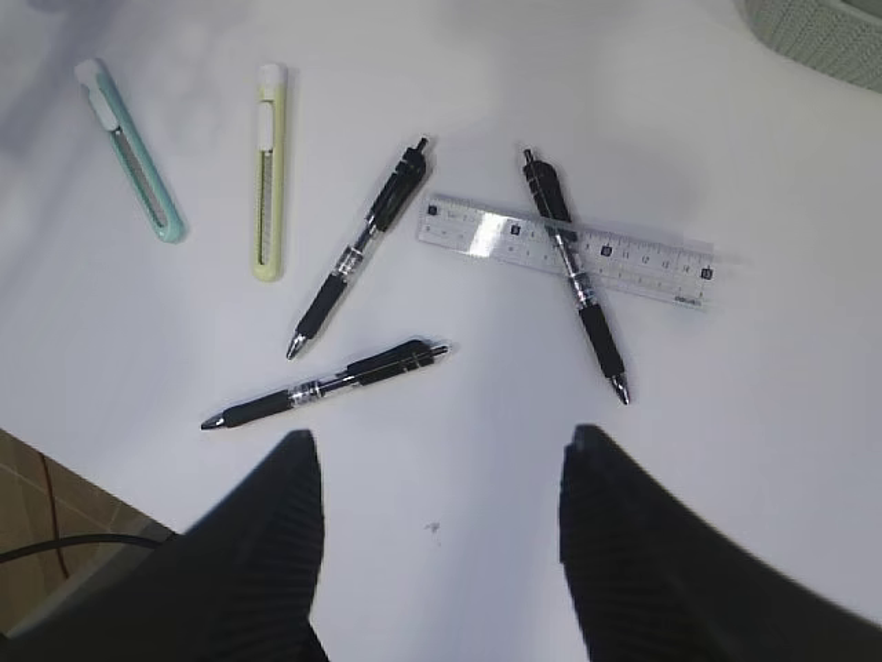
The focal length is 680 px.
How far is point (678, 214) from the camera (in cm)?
36.4
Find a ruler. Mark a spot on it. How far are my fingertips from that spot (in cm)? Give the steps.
Where the fingertips would meet: pixel (436, 446), depth ≈ 12.1 cm
Ruler: pixel (671, 272), depth ≈ 36.0 cm
Forward = object depth - fingertip depth = 36.0 - 12.1 = 23.9 cm
Right of the fingertips ≈ 12.2 cm
Down from the fingertips ≈ -4.2 cm
Distance = sqrt(forward^2 + right^2 + down^2) = sqrt(23.9^2 + 12.2^2 + (-4.2)^2) = 27.2 cm
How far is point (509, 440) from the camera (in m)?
0.366
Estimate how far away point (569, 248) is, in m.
0.364
